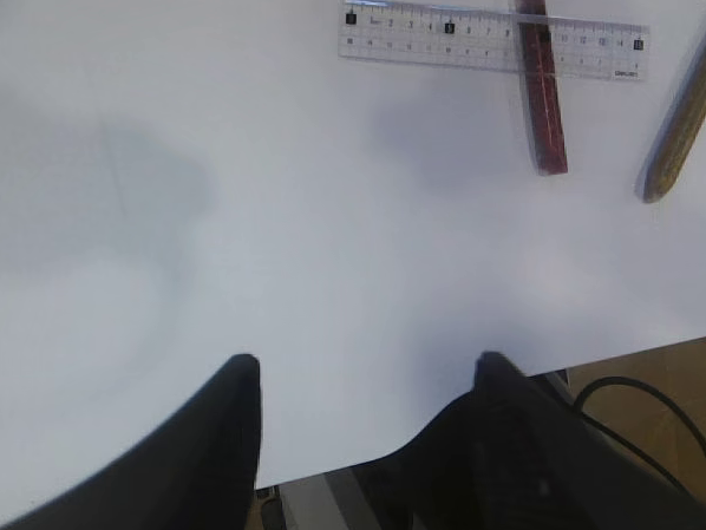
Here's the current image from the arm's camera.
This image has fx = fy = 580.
Prompt: What depth does the camera see the point at <163, 181> at (cm)? Number only.
Response: 27.9

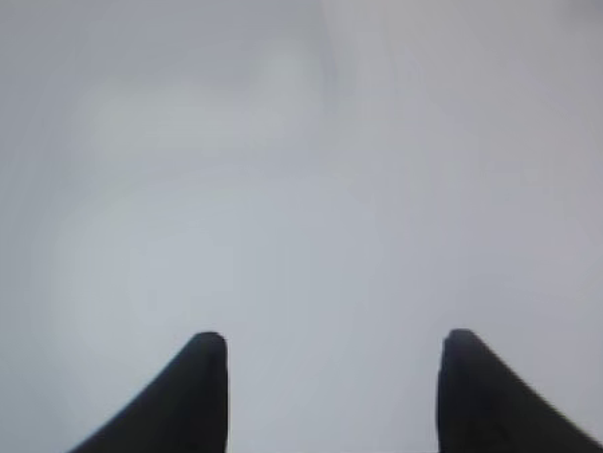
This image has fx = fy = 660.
Prompt: What depth does the camera see the point at <525, 428> at (cm)? Number only.
Response: 8.5

